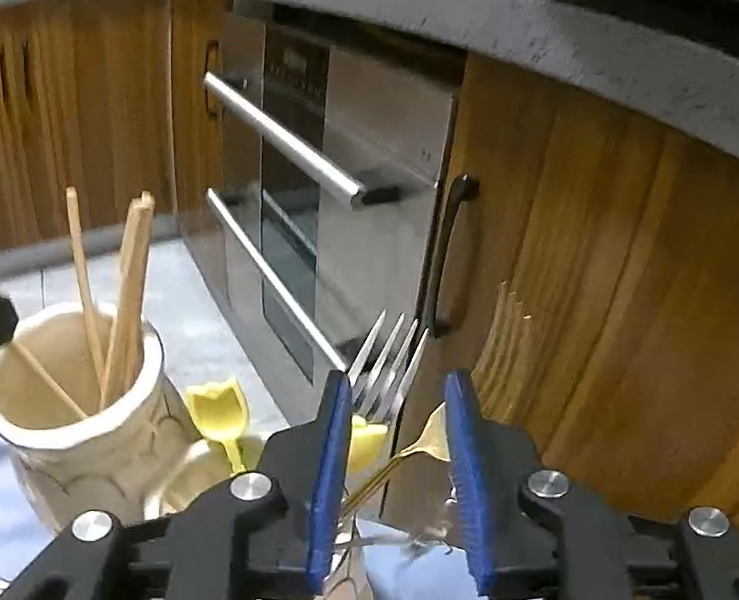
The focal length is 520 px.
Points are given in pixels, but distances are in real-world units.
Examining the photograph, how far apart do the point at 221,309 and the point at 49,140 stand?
2.059 ft

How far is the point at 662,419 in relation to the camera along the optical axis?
28.1 centimetres

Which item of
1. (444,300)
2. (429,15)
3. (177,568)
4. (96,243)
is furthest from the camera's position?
(96,243)

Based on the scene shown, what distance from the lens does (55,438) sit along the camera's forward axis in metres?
0.157

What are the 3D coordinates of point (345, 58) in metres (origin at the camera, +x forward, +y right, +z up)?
(0.482, -0.026, 0.240)

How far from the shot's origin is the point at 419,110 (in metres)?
0.408

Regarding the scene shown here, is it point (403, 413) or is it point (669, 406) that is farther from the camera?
point (403, 413)

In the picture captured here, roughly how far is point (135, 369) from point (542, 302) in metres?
0.264

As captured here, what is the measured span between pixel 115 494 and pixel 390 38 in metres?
0.456

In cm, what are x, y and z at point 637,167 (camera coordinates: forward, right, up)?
(25.7, 14.9, 7.2)

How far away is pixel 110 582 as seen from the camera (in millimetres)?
63

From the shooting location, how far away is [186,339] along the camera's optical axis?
1.163 m

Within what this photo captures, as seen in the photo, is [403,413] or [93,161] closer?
[403,413]

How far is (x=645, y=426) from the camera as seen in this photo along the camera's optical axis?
29.4 centimetres

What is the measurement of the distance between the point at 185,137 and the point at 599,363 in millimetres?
1100

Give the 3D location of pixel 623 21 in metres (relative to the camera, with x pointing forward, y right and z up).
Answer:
(0.210, 0.125, 0.136)

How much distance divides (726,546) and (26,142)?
4.669 feet

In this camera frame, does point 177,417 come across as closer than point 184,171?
Yes

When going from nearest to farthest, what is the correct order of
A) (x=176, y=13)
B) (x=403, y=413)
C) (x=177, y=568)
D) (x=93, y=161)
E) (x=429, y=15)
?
(x=177, y=568), (x=429, y=15), (x=403, y=413), (x=176, y=13), (x=93, y=161)

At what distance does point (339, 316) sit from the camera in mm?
637

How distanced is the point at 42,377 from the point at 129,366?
0.049 metres

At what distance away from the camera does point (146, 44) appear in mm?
1101

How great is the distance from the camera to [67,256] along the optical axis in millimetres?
1305
